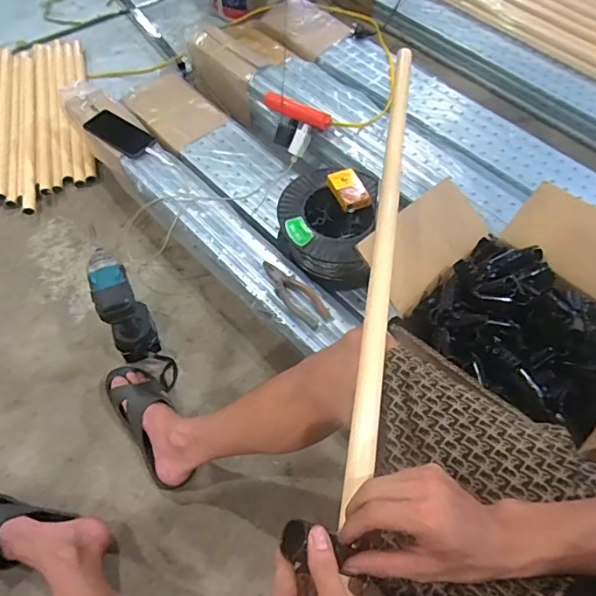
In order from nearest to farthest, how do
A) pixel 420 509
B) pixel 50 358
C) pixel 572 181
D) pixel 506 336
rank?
pixel 420 509, pixel 506 336, pixel 50 358, pixel 572 181

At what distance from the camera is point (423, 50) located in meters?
1.48

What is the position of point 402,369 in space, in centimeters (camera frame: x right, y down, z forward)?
(11.3, 7.7, 53.8)

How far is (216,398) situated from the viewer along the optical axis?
96.3 cm

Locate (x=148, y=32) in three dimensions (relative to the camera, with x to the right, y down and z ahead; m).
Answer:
(-0.467, -0.826, 1.546)

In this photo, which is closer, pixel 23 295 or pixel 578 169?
pixel 23 295

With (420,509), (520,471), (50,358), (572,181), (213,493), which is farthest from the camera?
(572,181)

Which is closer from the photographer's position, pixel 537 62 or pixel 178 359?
pixel 178 359

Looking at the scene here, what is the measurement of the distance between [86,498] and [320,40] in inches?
50.55

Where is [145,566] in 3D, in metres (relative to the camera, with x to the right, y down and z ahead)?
(-0.248, 0.436, 0.806)

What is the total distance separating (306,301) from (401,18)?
1062 millimetres

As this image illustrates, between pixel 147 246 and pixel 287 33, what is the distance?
29.90 inches

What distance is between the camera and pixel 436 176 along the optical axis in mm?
1121

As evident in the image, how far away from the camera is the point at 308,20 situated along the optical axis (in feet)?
4.74

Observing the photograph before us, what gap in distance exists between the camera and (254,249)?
0.96m

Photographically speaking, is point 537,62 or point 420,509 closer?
point 420,509

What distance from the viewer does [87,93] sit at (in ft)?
3.74

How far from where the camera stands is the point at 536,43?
140.1cm

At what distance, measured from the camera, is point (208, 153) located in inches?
46.10

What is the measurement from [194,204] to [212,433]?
47.9 centimetres

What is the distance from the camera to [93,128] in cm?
110.5

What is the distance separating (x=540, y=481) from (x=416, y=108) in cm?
105.8

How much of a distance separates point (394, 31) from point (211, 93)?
0.61 meters
